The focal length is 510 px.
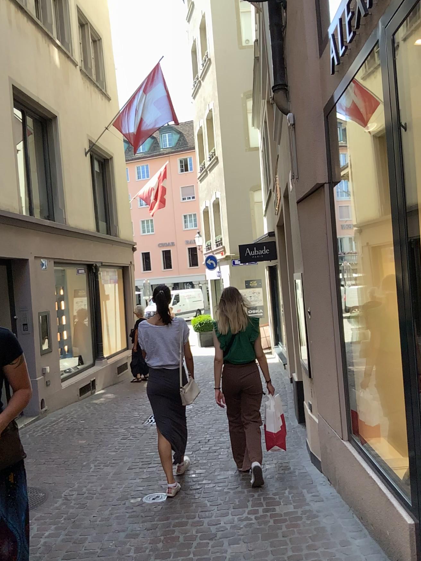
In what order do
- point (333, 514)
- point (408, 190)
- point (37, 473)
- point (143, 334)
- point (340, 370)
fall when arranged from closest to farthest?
point (408, 190), point (333, 514), point (340, 370), point (143, 334), point (37, 473)

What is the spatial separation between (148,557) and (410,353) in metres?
1.95

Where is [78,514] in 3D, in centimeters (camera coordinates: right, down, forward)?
(-97, 173, 378)

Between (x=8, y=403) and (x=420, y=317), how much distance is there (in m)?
1.78

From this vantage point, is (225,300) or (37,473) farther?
(37,473)

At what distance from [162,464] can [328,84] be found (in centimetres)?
307

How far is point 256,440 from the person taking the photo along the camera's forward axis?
161 inches

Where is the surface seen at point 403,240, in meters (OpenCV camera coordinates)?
(0.80, -0.17, 2.12)

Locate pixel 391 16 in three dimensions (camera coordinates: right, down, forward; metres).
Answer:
(0.74, -1.08, 2.12)

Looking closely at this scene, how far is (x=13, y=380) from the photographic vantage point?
7.57ft

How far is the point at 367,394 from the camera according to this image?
14.2ft

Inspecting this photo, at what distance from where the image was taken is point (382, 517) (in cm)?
262

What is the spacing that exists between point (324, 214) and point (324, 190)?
0.52ft

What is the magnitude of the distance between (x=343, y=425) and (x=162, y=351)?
149cm

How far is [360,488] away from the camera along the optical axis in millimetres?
2967

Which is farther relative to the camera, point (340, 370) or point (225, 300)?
point (225, 300)

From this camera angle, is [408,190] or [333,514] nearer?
[408,190]

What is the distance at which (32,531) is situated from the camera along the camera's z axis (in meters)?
3.55

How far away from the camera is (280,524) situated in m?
3.17

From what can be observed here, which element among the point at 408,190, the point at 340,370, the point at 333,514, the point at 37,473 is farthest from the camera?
the point at 37,473

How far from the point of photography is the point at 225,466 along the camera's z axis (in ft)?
15.0

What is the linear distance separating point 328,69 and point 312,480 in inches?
115

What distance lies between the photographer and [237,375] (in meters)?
4.23
